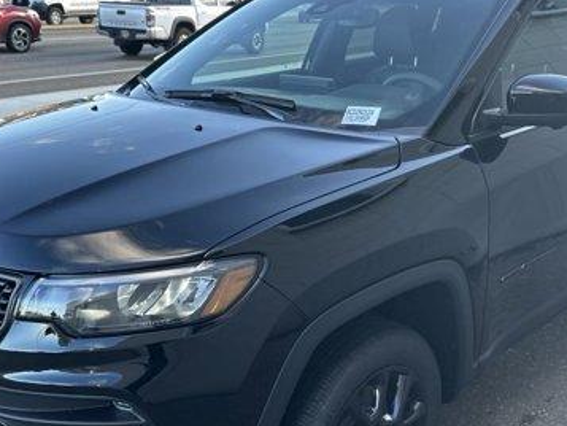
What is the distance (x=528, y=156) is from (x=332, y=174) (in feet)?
3.15

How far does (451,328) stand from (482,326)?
0.19 meters

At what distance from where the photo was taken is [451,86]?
8.98 ft

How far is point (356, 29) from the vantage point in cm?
331

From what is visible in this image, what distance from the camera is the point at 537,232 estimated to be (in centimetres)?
296

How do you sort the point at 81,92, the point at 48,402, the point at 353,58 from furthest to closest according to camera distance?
1. the point at 81,92
2. the point at 353,58
3. the point at 48,402

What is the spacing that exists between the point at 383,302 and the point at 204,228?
657mm

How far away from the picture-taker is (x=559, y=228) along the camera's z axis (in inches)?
122

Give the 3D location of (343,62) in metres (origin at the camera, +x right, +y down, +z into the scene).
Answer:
(0.24, -0.59, 3.19)

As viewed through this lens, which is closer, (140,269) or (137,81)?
(140,269)

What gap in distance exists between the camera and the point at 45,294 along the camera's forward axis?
185 centimetres

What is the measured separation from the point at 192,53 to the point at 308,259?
1895 mm

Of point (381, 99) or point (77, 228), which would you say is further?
point (381, 99)

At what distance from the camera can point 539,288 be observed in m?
3.09

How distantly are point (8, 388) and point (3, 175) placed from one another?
695 mm

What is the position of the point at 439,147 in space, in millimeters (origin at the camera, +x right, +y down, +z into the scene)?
(495, -209, 2566)

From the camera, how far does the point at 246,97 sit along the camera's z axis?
9.91 ft

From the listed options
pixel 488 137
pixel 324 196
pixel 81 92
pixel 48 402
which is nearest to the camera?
pixel 48 402

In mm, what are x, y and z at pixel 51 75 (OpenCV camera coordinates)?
(-4421, -2614, 15115)

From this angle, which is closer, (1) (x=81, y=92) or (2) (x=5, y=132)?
(2) (x=5, y=132)

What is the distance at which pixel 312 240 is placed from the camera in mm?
2073

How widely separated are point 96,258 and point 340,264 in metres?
0.65

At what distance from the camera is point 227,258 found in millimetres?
1914
